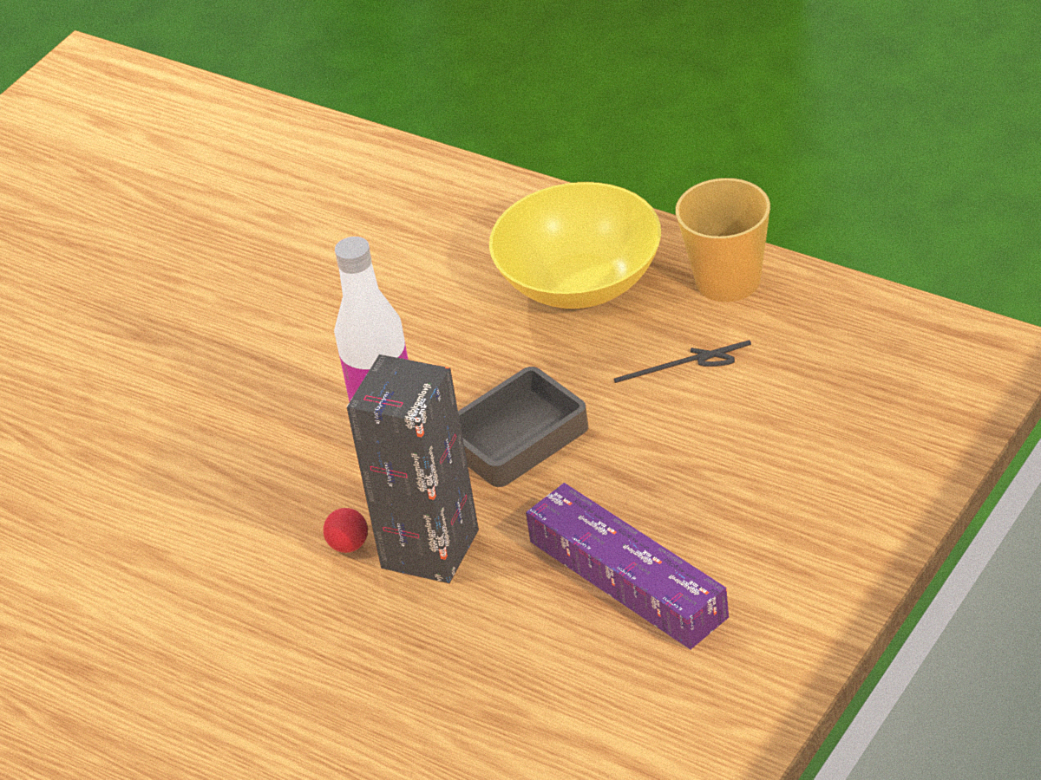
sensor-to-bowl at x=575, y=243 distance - 263 centimeters
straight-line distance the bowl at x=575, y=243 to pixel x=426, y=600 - 47 centimeters
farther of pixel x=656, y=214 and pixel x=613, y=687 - Pixel x=656, y=214
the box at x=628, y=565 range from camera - 227 centimeters
